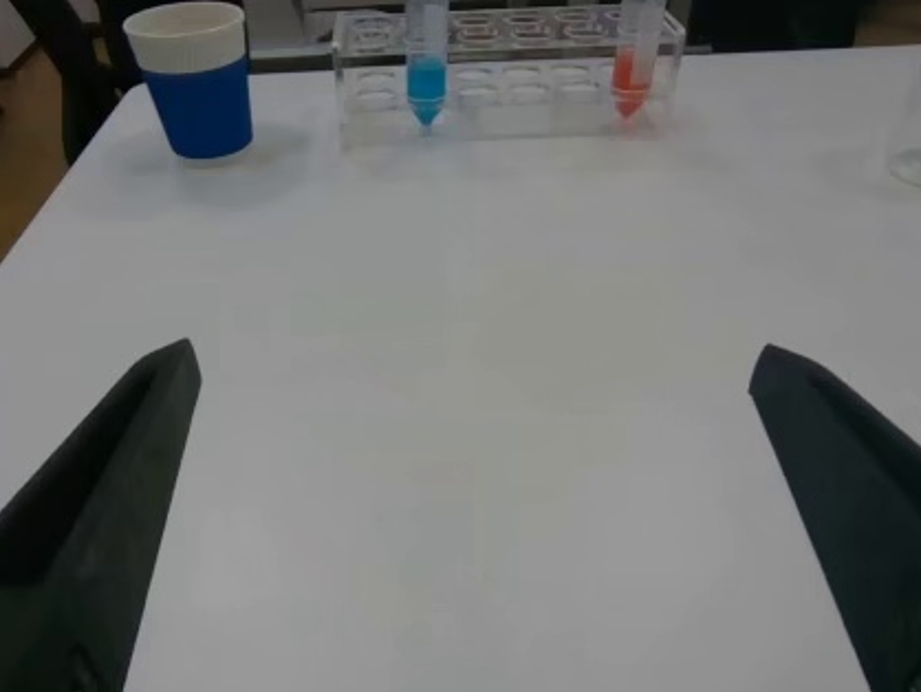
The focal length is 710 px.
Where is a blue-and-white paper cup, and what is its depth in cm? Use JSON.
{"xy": [214, 109], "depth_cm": 47.7}
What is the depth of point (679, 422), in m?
0.310
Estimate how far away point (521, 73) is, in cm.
54.5
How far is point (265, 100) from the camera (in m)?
0.589
